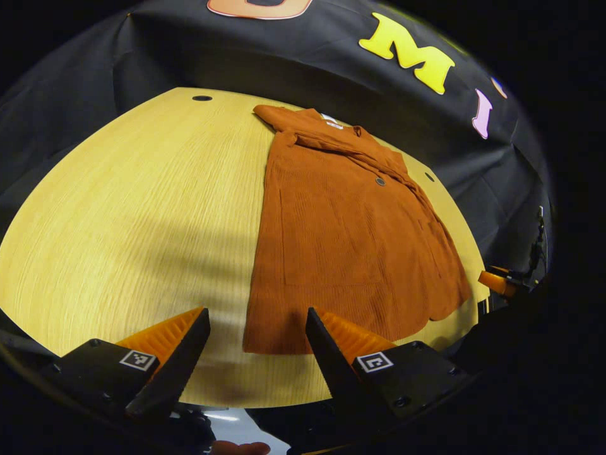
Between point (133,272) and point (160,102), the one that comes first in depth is point (133,272).
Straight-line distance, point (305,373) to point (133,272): 0.179m.
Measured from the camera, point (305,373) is 0.131m away.
